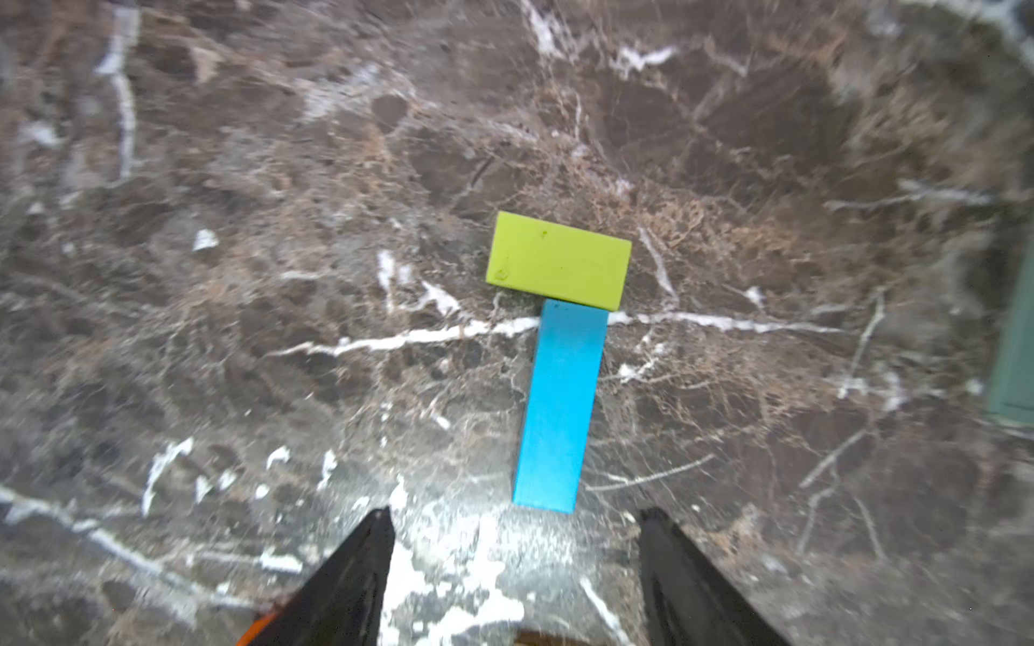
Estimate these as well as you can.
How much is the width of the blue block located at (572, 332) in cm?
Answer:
About 2.8 cm.
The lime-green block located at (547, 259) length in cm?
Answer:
About 5.9 cm.
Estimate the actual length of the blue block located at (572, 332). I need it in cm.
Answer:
About 8.8 cm.
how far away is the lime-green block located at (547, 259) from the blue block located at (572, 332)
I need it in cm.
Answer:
About 3.2 cm.
